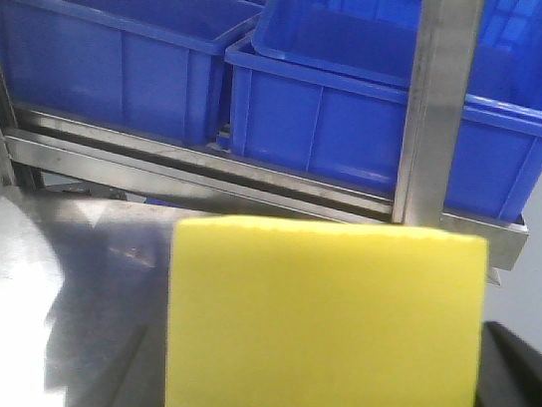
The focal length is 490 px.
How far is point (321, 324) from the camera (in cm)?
8.3
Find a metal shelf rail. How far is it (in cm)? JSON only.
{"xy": [209, 179], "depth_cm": 70.7}
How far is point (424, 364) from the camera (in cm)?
8.4
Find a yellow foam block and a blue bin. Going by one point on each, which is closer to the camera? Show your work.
Yellow foam block: pixel (324, 339), depth ≈ 8.4 cm
Blue bin: pixel (130, 64), depth ≈ 71.8 cm
Comparison: 8.4 < 71.8
Closer: yellow foam block
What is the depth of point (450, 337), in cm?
8.4
